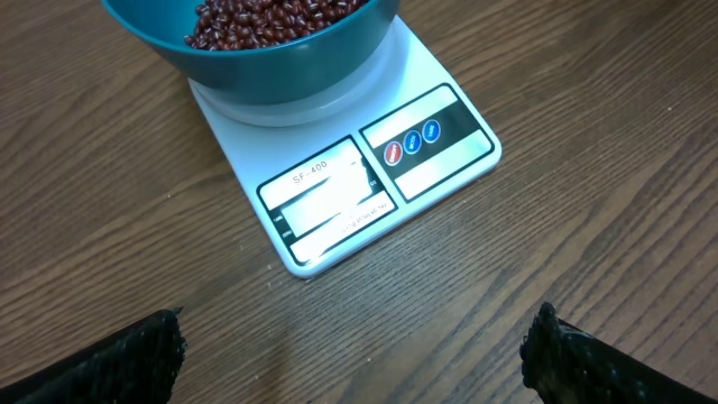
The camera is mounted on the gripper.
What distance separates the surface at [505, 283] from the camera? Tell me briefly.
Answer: Looks like 21.3 centimetres.
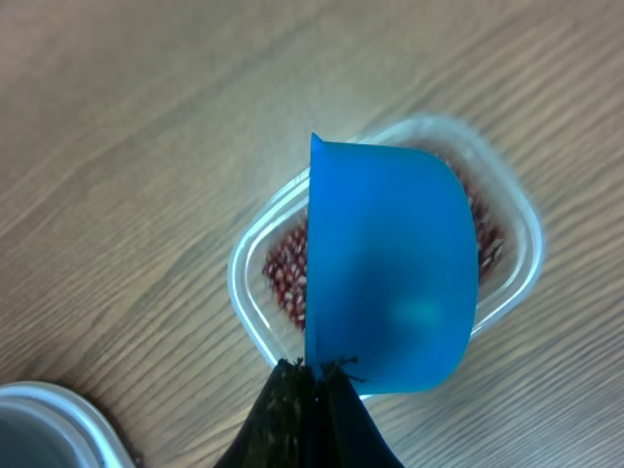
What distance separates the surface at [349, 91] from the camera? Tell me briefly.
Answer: Looks like 29.6 centimetres.
